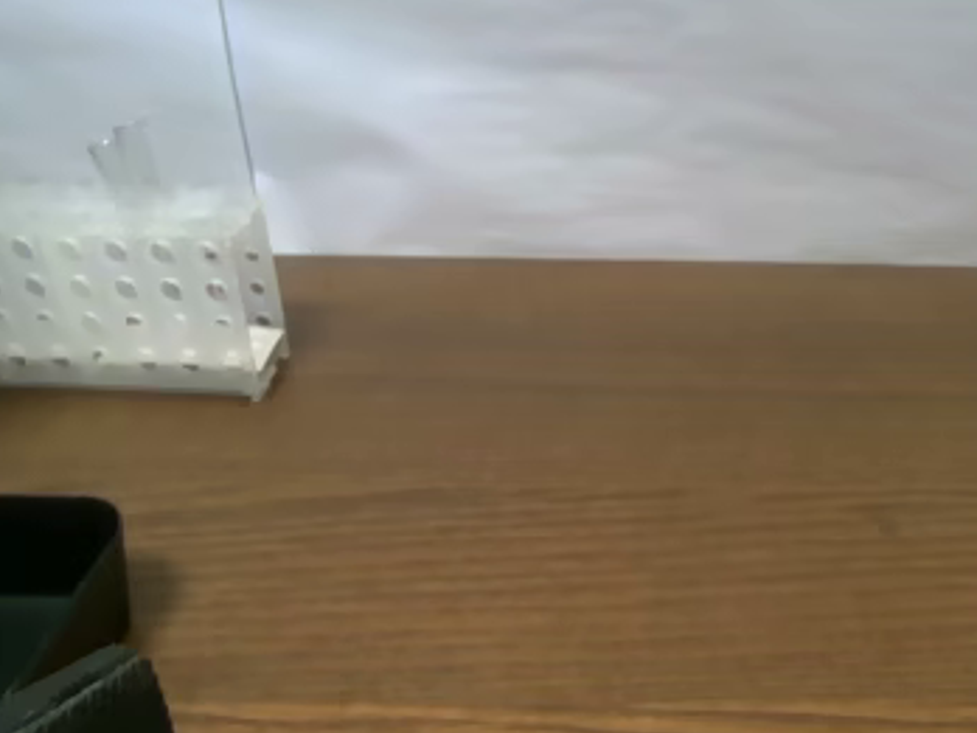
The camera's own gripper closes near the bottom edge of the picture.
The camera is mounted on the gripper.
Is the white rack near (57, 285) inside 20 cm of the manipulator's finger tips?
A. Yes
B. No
B. No
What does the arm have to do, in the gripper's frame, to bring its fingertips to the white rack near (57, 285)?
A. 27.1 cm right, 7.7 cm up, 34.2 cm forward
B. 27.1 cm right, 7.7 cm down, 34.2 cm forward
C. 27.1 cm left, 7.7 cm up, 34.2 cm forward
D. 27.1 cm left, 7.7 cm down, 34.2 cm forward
D. 27.1 cm left, 7.7 cm down, 34.2 cm forward
